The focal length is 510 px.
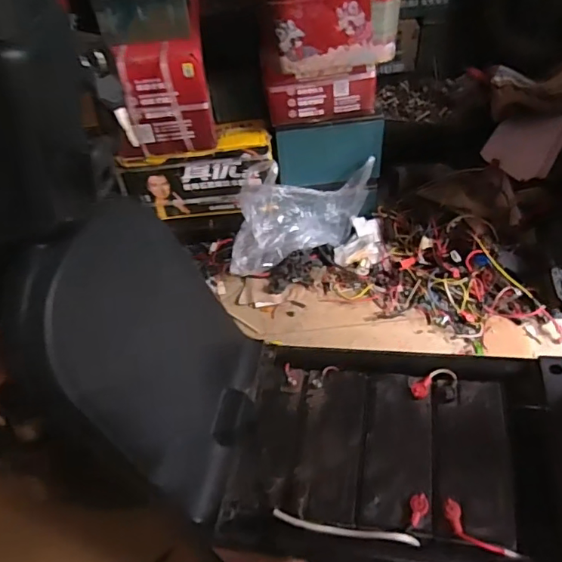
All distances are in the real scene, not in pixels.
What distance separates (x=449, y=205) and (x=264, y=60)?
50.9cm

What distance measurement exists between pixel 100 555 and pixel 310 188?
0.78 m

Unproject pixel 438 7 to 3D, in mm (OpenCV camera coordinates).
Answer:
(382, -664, 1203)

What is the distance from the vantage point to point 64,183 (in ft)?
1.17

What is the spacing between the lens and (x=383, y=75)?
1334 millimetres

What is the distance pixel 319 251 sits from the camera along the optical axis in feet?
3.75

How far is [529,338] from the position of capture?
1.00m

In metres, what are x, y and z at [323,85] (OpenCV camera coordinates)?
(0.081, -0.370, 0.952)

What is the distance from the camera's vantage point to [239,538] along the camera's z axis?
1.703 ft

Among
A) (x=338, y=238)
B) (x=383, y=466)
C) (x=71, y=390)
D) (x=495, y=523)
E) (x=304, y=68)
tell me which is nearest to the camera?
(x=71, y=390)

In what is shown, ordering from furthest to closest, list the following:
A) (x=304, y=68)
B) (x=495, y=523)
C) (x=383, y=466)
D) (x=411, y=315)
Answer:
(x=411, y=315), (x=304, y=68), (x=383, y=466), (x=495, y=523)

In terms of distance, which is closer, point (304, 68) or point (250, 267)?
point (304, 68)

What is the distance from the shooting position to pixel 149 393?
488mm

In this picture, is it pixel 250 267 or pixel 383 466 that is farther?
pixel 250 267

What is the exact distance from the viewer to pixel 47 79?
309 mm

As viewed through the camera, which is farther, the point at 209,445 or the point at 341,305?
the point at 341,305

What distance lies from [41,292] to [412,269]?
87.8cm

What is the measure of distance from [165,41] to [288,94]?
24.0 cm

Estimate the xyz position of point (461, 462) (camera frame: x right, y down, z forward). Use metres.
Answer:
(0.190, 0.191, 0.532)

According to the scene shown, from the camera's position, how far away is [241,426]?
586 millimetres

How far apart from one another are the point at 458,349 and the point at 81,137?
0.85 metres

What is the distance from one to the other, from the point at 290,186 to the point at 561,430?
740 mm

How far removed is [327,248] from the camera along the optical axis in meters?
1.15
